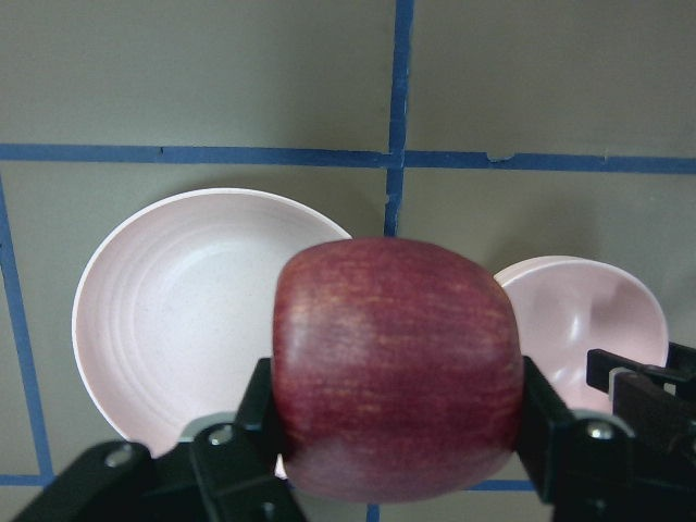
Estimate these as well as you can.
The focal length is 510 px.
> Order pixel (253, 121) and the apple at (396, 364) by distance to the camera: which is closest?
apple at (396, 364)
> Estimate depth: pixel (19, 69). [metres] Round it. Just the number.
0.28
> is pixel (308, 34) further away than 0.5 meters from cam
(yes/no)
no
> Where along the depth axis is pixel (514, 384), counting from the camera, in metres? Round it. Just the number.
0.13
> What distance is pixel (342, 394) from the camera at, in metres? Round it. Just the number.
0.12
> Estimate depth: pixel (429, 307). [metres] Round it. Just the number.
0.13
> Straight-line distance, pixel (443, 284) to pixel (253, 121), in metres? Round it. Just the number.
0.20
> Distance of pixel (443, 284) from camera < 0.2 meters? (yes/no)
yes
